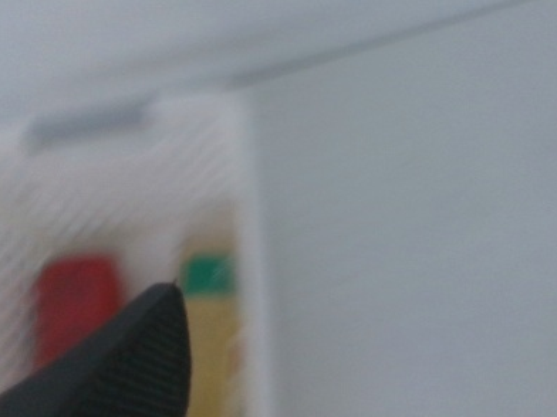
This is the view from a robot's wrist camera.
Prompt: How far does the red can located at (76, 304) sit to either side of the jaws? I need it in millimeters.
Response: left by 194 millimeters

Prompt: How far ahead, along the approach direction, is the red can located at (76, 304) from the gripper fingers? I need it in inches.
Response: approx. 10.6 inches

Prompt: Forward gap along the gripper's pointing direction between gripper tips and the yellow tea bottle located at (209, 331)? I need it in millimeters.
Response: approx. 270 millimeters

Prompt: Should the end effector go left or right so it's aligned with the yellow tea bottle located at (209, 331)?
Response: left

